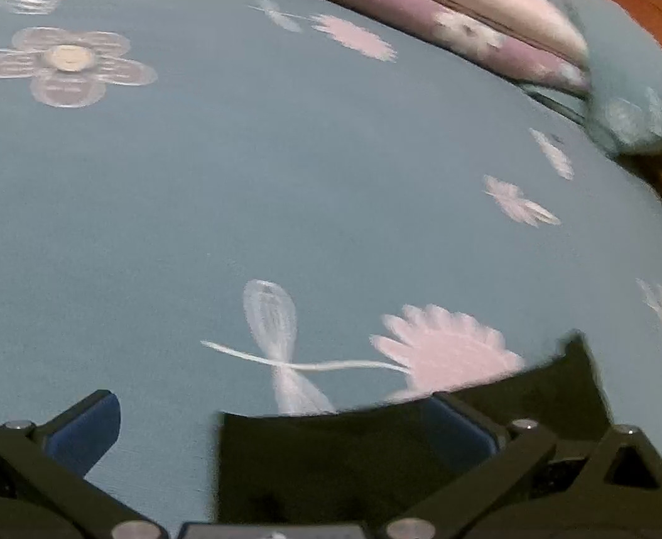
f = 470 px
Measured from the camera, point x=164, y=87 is 419 millimeters away.
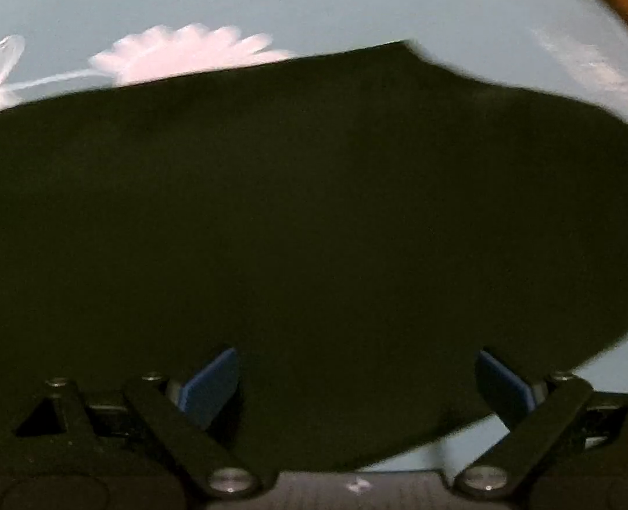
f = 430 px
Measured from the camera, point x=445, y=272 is 241 millimeters away.
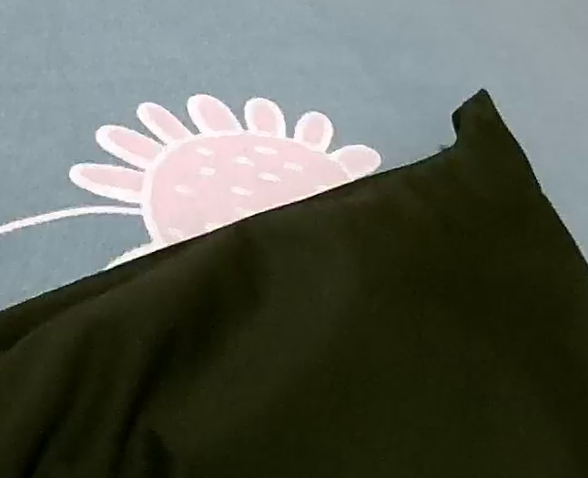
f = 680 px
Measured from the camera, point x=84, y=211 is 244 millimeters away.
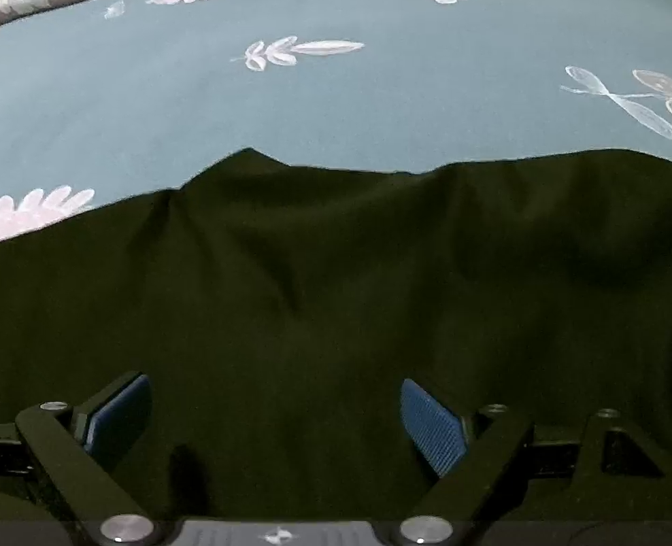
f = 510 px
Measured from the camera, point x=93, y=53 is 541 millimeters away.
